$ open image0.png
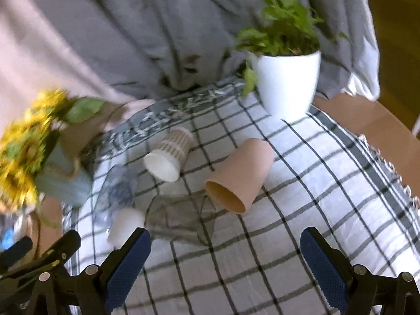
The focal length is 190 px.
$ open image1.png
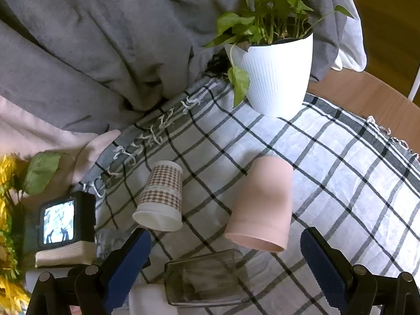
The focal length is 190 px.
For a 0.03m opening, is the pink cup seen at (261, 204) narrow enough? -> nope
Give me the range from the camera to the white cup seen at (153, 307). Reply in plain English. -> Roughly 0.181m.
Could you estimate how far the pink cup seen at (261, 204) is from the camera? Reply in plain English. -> Estimated at 0.202m.
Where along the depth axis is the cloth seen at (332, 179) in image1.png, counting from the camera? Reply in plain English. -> Estimated at 0.252m.
